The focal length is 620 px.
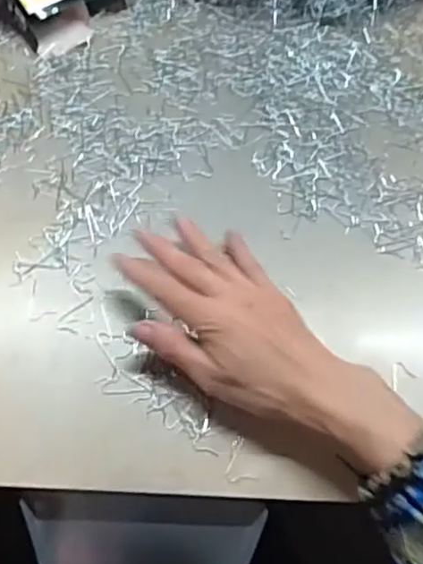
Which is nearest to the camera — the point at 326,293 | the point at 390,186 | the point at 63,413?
the point at 63,413

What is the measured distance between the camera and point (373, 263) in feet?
1.575

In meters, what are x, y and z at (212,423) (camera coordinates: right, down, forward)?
(0.000, 0.088, 0.408)

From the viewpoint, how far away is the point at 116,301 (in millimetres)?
440

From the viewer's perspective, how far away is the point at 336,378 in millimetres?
378

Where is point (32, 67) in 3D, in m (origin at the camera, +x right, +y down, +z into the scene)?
(-0.161, -0.192, 0.533)

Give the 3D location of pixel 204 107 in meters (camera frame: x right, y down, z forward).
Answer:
(-0.007, -0.154, 0.533)

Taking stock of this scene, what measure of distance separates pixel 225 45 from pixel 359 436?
0.383m

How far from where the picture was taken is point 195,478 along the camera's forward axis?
15.63 inches

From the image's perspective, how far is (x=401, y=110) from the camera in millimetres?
554

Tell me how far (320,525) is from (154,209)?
0.376 m

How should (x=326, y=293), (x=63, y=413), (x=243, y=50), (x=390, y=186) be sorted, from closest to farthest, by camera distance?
(x=63, y=413)
(x=326, y=293)
(x=390, y=186)
(x=243, y=50)

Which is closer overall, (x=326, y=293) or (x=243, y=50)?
(x=326, y=293)

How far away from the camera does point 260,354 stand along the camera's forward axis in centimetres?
37.6

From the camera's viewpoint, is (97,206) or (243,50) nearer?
(97,206)

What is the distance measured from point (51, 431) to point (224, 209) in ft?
0.677

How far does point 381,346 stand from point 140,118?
0.871ft

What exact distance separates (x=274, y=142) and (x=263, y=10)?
0.164 meters

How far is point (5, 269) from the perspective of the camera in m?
0.439

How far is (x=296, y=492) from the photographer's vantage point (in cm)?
38.5

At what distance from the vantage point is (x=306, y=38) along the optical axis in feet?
1.899

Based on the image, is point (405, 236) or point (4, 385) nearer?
point (4, 385)

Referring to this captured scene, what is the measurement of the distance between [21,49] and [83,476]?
0.375 metres
